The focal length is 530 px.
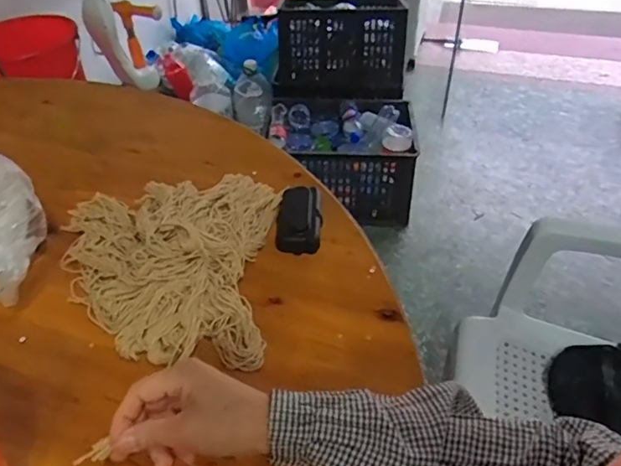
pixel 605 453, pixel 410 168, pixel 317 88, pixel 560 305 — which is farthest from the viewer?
pixel 317 88

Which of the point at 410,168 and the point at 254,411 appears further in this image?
the point at 410,168

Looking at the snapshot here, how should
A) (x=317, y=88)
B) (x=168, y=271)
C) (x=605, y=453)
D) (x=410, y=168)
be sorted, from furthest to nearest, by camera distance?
(x=317, y=88), (x=410, y=168), (x=168, y=271), (x=605, y=453)

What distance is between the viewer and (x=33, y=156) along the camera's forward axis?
2.607 ft

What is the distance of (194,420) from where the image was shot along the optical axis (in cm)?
38.5

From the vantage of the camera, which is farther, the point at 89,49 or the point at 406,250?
the point at 89,49

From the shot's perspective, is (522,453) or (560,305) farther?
(560,305)

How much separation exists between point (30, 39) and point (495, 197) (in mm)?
1584

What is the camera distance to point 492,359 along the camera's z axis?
3.013 feet

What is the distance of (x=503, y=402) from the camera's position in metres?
0.87

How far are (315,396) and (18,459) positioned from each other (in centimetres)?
26.0

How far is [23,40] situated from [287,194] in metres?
1.16

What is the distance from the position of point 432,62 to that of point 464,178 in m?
0.93

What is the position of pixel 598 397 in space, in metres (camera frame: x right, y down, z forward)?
(0.469, 0.268, 0.886)

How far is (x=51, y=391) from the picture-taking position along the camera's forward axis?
0.49 metres

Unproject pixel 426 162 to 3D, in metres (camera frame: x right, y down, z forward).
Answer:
(0.428, -0.263, 1.985)

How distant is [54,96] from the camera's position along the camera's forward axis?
0.88m

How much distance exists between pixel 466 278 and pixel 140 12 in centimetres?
124.1

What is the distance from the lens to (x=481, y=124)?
222.5 cm

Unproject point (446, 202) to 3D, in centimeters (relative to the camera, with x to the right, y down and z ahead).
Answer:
(49.6, -11.2, 196.5)

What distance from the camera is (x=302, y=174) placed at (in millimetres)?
731

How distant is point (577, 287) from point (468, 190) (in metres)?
0.57

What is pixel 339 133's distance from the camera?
1781mm
